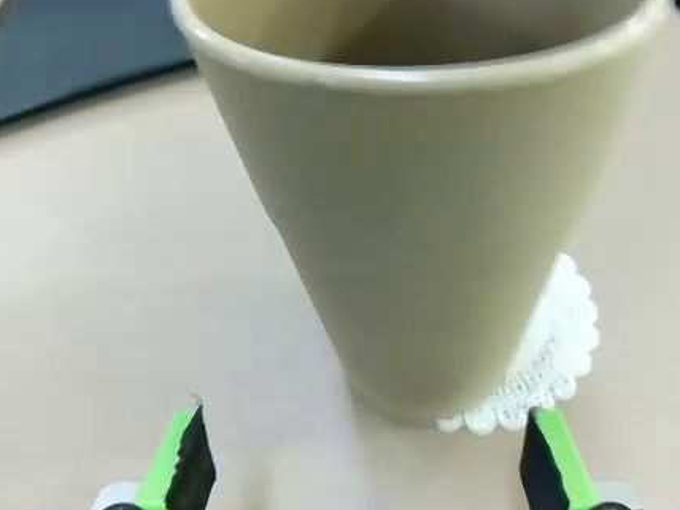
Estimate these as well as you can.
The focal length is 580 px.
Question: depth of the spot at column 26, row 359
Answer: About 23.3 cm

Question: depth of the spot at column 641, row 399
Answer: About 19.1 cm

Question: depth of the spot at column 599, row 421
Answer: About 18.9 cm

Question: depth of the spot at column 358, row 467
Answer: About 19.3 cm

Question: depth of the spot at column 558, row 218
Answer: About 9.9 cm

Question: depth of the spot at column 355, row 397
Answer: About 20.9 cm

